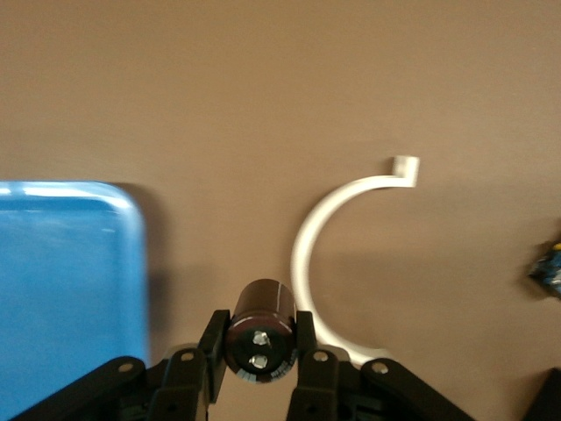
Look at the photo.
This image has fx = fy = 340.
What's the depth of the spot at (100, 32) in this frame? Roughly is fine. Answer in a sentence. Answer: It's about 27 cm away.
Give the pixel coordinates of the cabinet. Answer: This photo doesn't show any cabinet.
